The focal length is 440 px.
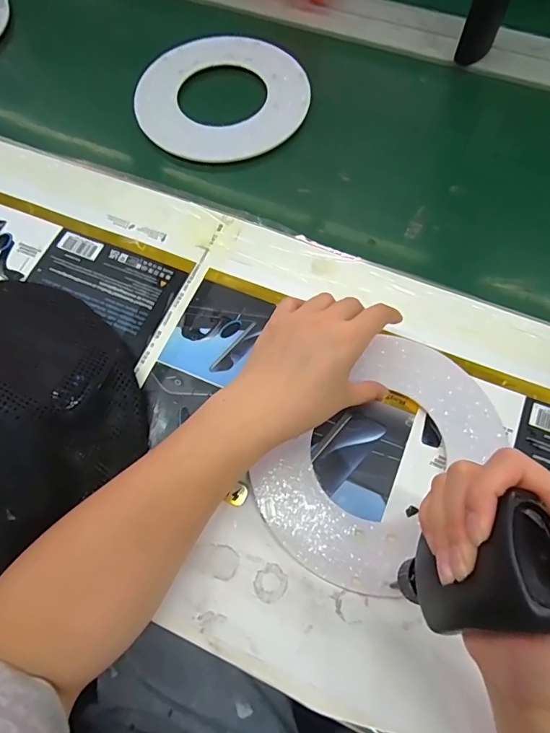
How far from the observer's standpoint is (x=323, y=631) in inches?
12.02

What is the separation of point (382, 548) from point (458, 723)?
0.111m

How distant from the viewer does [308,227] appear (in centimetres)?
45.0

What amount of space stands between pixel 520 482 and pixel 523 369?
21.1cm

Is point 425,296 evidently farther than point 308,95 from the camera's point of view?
No

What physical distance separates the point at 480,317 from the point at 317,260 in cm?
15.5

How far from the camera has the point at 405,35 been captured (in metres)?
0.555

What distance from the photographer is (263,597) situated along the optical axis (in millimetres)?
314

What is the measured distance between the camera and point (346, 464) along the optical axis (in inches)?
13.68

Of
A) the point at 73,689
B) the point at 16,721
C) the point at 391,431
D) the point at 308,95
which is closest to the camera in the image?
the point at 16,721

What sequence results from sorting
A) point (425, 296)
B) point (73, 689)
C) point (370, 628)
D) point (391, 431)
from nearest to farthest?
point (73, 689)
point (370, 628)
point (391, 431)
point (425, 296)

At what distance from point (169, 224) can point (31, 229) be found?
0.135 meters

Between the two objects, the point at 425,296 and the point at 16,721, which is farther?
the point at 425,296

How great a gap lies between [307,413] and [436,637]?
180mm

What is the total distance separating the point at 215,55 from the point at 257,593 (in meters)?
0.577

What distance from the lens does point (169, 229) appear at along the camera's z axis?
0.438 metres

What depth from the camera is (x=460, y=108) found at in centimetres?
50.8

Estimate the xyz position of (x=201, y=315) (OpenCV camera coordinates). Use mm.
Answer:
(-66, -46, 398)

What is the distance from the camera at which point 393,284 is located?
0.409 m

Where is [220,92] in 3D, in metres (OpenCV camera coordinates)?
(-0.062, -0.310, 0.503)

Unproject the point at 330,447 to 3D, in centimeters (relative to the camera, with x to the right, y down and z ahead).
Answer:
(4.4, 6.4, 35.3)

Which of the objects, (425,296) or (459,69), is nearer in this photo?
(425,296)

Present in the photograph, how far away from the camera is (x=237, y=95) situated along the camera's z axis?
1.645ft
